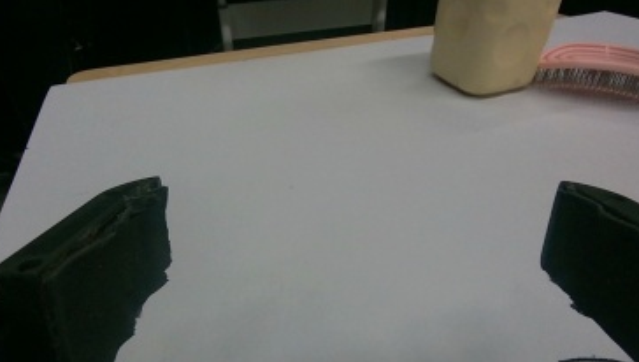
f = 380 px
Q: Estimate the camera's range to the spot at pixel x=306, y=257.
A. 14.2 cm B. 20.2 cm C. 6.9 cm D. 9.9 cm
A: B
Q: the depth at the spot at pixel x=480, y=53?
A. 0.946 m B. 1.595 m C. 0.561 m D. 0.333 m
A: D
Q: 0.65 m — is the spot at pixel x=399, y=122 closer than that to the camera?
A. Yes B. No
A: A
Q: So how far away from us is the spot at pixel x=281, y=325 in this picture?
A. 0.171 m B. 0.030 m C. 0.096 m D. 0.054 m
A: A
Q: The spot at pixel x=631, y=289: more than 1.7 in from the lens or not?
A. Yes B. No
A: A
